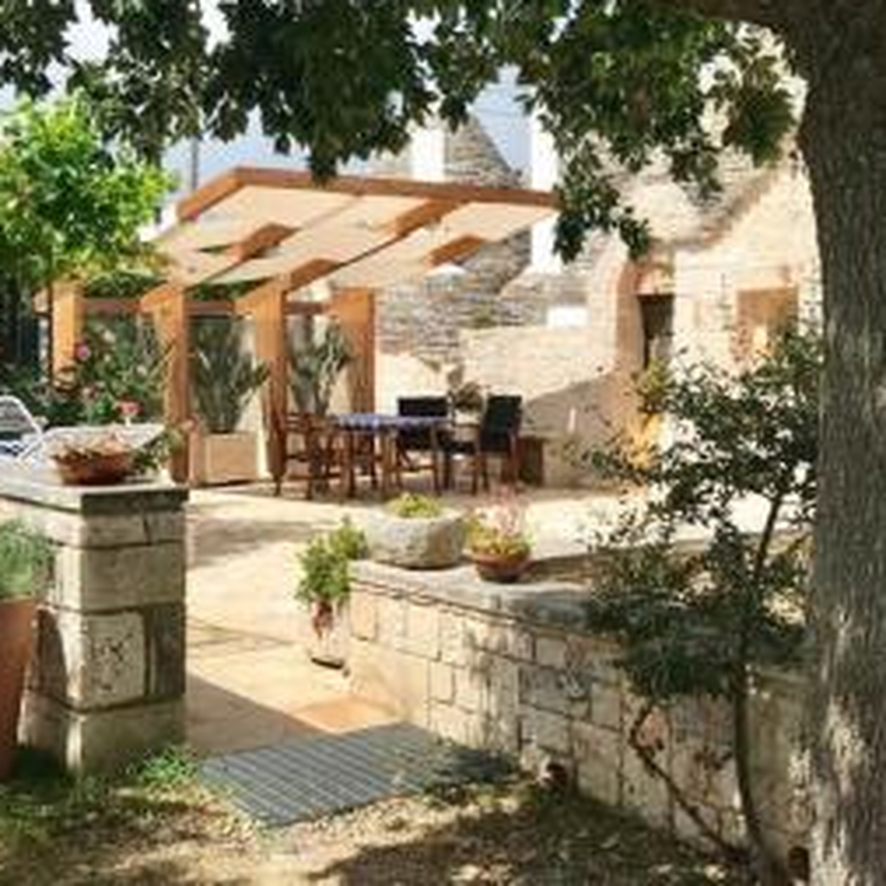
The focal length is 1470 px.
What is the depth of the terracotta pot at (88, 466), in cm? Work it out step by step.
Opposite edges: (54, 468), (134, 465)
True size ≈ 30.0 cm
Size in the image = sqrt((134 - 54)^2 + (468 - 465)^2) = 80 px
Depth = focal length * true size / size in the image = 1470 * 30.0 / 80 = 551.2 cm
